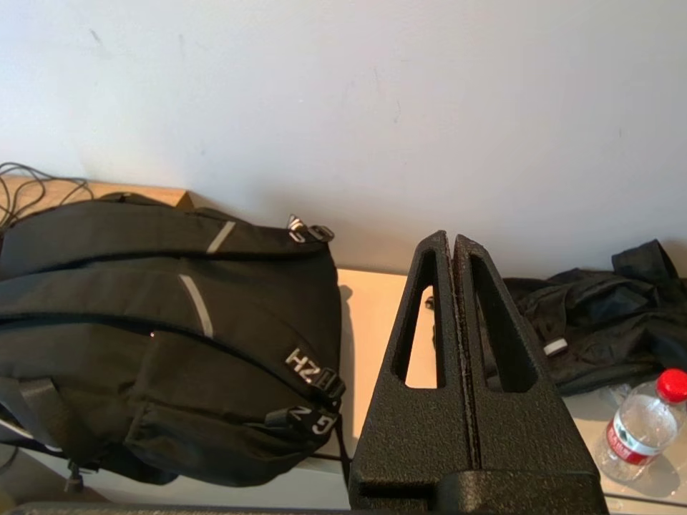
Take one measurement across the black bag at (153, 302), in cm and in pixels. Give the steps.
Actual size: about 31.9 cm
Opposite edges: (135, 478), (164, 204)
Size in pixels = sqrt((164 - 135)^2 + (478 - 204)^2) = 276 px
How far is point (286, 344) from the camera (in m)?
0.515
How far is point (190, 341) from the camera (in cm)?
47.6
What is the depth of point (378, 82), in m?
0.587
